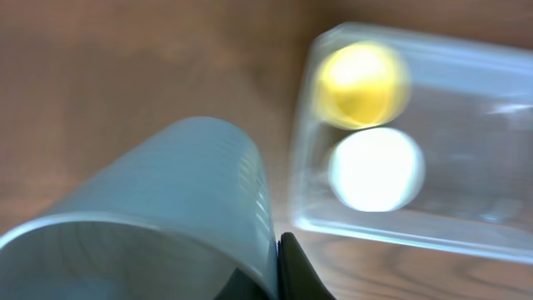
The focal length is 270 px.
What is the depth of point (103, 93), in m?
0.337
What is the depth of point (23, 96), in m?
0.336
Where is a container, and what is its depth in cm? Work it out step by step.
Location: (465, 119)
Endpoints: (406, 244), (437, 37)
Span in pixels = √((437 − 406)² + (244 − 37)²) = 209 px
Real span ≈ 26.9 cm
Distance from the camera = focal length × real span ÷ span in pixels = 270 × 26.9 ÷ 209 = 34.8 cm
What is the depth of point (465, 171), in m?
0.348
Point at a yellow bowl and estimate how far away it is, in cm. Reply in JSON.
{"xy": [361, 95], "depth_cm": 29.2}
